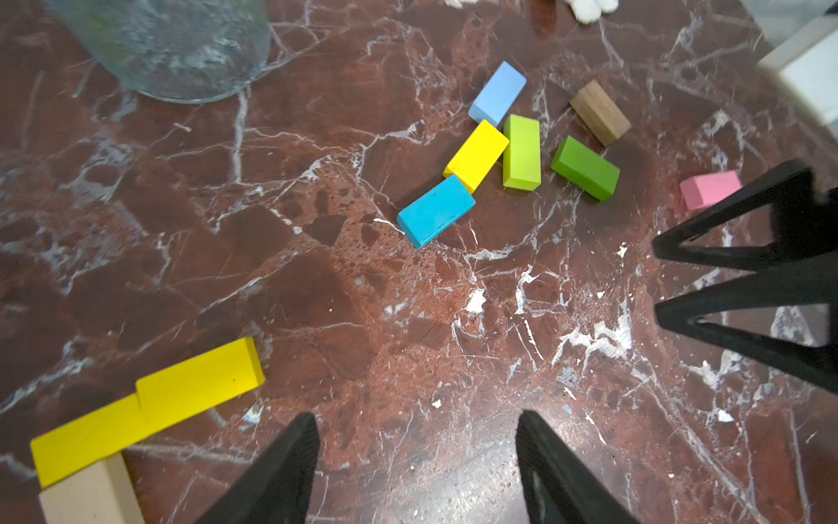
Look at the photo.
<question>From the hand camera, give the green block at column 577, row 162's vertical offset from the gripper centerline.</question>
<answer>Up 4.1 cm</answer>
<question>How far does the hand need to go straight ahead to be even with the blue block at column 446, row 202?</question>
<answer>16.9 cm</answer>
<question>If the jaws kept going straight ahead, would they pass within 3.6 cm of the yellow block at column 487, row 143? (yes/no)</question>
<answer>No</answer>
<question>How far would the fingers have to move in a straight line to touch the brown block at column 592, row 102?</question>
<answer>33.2 cm</answer>
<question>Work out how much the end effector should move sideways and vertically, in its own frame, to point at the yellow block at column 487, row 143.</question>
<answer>Right 6.2 cm, then up 5.8 cm</answer>
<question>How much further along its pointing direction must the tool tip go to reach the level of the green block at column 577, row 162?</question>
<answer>22.1 cm</answer>
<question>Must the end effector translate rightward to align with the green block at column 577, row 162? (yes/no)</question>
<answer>Yes</answer>
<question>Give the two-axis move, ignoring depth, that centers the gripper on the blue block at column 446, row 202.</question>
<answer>Right 2.4 cm, then up 2.0 cm</answer>
